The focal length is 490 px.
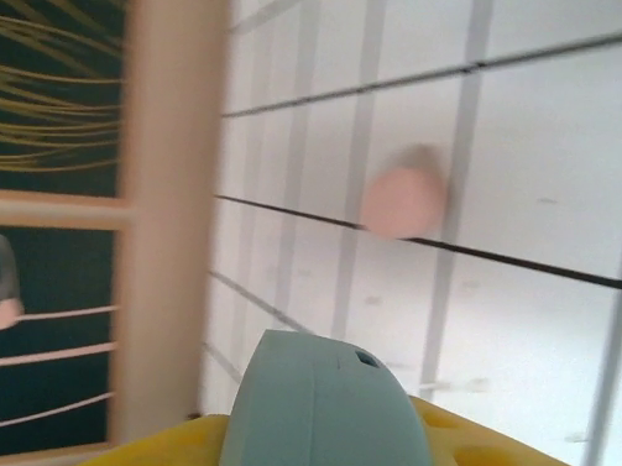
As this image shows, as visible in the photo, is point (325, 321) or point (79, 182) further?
point (79, 182)

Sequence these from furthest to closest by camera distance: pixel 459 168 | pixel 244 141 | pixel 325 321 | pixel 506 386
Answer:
pixel 244 141, pixel 325 321, pixel 459 168, pixel 506 386

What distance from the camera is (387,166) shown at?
1.105ft

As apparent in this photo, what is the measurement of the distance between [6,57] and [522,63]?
0.583 meters

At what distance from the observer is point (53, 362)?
0.630 m

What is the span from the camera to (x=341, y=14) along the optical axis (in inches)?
15.48

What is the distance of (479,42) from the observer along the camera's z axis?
27.3 centimetres

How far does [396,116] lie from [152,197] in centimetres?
43.5

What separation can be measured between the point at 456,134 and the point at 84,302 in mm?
548

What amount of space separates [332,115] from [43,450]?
1.940ft

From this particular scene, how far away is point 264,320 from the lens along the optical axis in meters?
0.498

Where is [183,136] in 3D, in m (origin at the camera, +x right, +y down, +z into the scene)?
(-0.176, -0.133, 0.675)

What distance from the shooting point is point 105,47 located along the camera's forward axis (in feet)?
2.044

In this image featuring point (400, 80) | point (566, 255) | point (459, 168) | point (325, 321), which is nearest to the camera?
point (566, 255)

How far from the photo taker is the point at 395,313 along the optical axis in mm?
322

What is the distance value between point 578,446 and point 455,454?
18.1 cm

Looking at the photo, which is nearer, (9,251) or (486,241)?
(486,241)

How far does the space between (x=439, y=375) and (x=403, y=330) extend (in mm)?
39

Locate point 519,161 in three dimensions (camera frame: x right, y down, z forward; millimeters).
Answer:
(103, -35, 246)

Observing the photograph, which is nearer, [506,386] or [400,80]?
[506,386]

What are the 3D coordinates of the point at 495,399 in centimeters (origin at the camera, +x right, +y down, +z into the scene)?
(9.5, 8.6, 25.0)

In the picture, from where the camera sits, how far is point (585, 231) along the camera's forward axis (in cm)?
21.5

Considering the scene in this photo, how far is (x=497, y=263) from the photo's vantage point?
25.4 cm
